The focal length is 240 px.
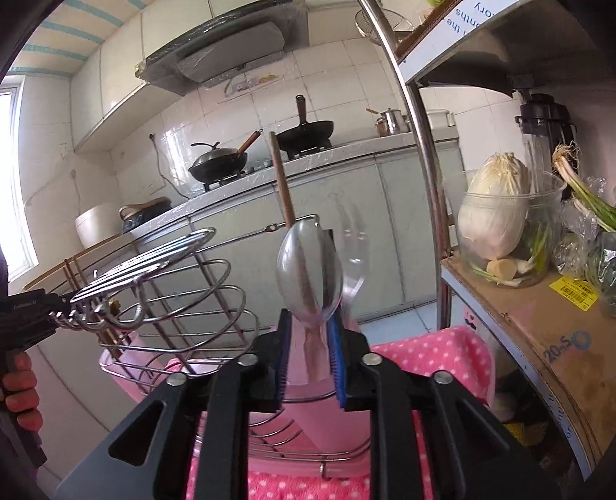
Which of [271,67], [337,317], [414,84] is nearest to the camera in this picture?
[337,317]

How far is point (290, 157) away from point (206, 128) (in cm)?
68.1

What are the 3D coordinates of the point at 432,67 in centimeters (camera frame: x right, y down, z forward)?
(17.8, -27.0, 22.7)

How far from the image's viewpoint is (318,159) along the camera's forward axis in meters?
0.81

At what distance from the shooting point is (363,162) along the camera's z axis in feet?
2.66

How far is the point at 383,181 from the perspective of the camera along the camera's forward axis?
2.730 feet

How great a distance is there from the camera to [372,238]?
35.91 inches

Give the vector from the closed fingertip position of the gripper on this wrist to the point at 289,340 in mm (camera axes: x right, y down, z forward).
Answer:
(-10, 1, -31)

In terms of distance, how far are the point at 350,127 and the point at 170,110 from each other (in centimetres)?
123.3

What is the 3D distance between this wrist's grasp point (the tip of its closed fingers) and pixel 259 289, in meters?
0.92

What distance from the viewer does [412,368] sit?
0.24 metres

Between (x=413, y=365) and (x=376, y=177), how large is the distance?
0.73m

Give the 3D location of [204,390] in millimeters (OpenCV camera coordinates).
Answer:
(-37, 49, 68)

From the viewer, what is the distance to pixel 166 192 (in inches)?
55.82

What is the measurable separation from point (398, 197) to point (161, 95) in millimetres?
1487

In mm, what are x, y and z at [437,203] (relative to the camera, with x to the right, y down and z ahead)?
(242, -95, 396)

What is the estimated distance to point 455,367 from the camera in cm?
21.3

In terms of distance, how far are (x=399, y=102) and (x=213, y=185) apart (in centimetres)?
118.3

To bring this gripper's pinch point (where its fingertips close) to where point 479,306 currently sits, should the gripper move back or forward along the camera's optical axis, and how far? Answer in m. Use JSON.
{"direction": "forward", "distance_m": 0.159}

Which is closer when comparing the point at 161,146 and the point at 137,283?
the point at 137,283

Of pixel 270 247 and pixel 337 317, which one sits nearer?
pixel 337 317

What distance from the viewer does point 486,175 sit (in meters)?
0.29

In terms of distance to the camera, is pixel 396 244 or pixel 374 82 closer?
pixel 396 244

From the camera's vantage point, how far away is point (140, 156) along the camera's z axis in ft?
4.34

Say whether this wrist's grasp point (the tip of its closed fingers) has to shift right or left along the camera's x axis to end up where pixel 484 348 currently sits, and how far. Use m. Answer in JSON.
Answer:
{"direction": "right", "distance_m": 0.239}

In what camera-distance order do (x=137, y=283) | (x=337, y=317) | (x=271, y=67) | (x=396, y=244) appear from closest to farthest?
(x=137, y=283), (x=337, y=317), (x=396, y=244), (x=271, y=67)

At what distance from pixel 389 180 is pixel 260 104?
0.96m
